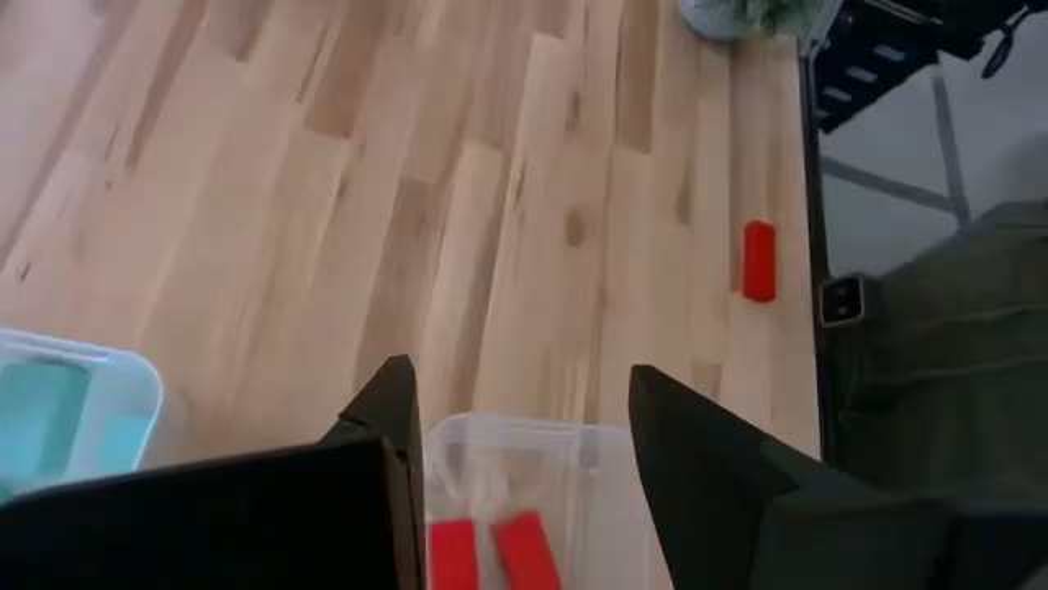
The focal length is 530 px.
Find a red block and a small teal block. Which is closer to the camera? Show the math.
Red block: at (529, 566), depth: about 34.8 cm
Small teal block: at (41, 385), depth: about 29.4 cm
Compare the depths: 29.4 < 34.8
Closer: small teal block
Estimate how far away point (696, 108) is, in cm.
54.3
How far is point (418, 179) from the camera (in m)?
0.428
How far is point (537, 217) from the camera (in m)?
0.451
